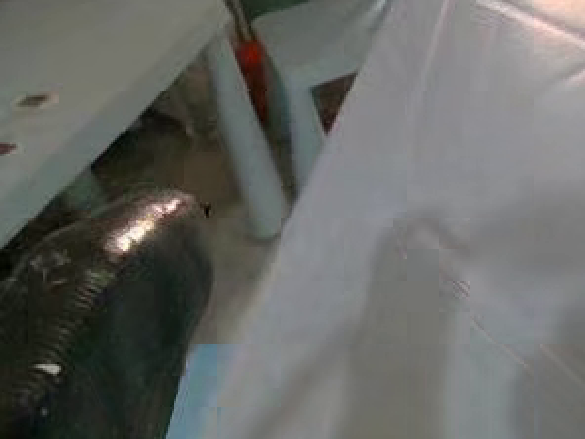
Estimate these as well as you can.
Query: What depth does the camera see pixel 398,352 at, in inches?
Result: 6.8 in
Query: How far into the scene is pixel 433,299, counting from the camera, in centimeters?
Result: 18.3 cm
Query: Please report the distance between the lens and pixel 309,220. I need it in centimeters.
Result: 22.0 cm
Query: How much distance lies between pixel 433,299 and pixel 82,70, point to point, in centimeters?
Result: 93.3 cm
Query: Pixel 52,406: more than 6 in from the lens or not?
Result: no
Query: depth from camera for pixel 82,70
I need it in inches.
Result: 41.1 in
